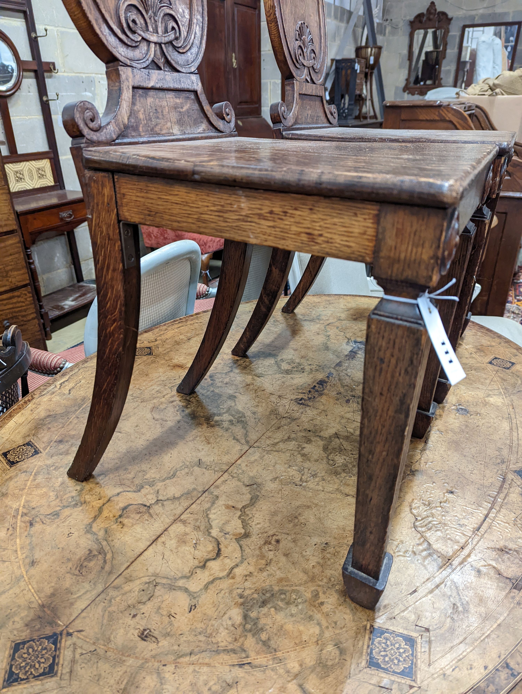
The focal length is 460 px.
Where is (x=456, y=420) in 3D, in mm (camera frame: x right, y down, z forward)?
(439, 165, 1031)

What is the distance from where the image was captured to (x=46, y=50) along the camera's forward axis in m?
2.97

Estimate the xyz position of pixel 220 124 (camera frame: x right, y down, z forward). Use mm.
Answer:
(-89, -486, 1004)

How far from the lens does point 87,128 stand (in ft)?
2.25

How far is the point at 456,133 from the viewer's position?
1.14 meters

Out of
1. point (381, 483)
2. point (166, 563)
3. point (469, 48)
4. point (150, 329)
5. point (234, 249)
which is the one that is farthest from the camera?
point (469, 48)

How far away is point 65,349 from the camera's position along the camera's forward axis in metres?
2.68

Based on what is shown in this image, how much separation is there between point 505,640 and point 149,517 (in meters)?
0.56

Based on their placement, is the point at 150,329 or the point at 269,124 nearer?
the point at 150,329

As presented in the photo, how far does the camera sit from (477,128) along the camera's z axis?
324 centimetres

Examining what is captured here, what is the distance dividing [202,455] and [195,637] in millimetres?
370

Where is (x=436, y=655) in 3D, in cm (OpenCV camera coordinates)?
(22, 39, 58)

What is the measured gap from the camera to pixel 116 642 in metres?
0.60

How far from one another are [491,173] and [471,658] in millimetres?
765

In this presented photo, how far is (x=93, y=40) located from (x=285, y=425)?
31.3 inches

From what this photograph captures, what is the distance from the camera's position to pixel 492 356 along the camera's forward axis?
1.29 meters

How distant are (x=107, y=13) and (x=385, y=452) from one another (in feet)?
2.56

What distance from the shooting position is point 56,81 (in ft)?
10.1

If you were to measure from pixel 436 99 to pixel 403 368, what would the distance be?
15.6 ft

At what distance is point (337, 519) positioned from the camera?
0.79m

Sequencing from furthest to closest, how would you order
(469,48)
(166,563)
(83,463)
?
(469,48) → (83,463) → (166,563)

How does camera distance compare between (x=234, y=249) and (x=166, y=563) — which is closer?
(x=166, y=563)

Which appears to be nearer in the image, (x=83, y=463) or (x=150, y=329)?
(x=83, y=463)
